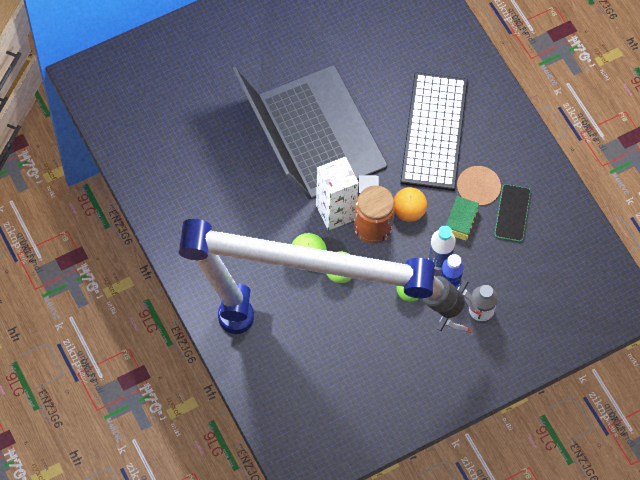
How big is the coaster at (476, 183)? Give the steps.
Real size ~ 10.0 cm
Opposite edges: (460, 176), (498, 193)
Apparent size = sqrt((498 - 460)**2 + (193 - 176)**2) = 42 px
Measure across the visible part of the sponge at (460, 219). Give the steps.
Real size ~ 9.1 cm
Opposite edges: (455, 236), (468, 200)
Apparent size = sqrt((468 - 455)**2 + (236 - 200)**2) = 38 px
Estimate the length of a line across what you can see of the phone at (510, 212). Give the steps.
Real size ~ 6.8 cm
Opposite edges: (498, 210), (526, 215)
Apparent size = sqrt((526 - 498)**2 + (215 - 210)**2) = 28 px
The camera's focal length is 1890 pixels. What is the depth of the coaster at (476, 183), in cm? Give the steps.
Depth = focal length * real size / apparent size = 1890 * 10.0 / 42 = 450.0 cm
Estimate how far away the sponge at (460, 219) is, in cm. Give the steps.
Depth = focal length * real size / apparent size = 1890 * 9.1 / 38 = 452.6 cm
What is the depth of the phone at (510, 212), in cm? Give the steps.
Depth = focal length * real size / apparent size = 1890 * 6.8 / 28 = 459.0 cm
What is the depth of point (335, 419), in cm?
423.5
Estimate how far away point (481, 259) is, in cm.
440.4
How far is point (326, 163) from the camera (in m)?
4.486
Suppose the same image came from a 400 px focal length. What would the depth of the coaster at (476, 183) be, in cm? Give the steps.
Depth = focal length * real size / apparent size = 400 * 10.0 / 42 = 95.2 cm
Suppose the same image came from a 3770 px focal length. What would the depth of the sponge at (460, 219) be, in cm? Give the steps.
Depth = focal length * real size / apparent size = 3770 * 9.1 / 38 = 902.8 cm
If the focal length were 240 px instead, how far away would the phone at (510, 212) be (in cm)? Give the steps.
Depth = focal length * real size / apparent size = 240 * 6.8 / 28 = 58.3 cm
